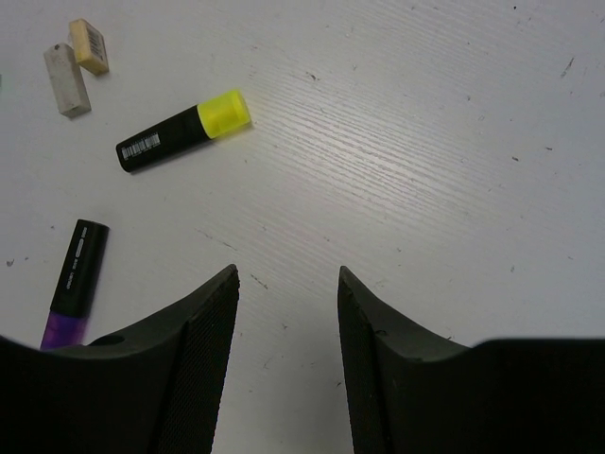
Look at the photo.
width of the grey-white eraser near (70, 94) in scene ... 2.3 centimetres
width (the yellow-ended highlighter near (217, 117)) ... 2.5 centimetres
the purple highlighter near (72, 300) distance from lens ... 27.7 centimetres
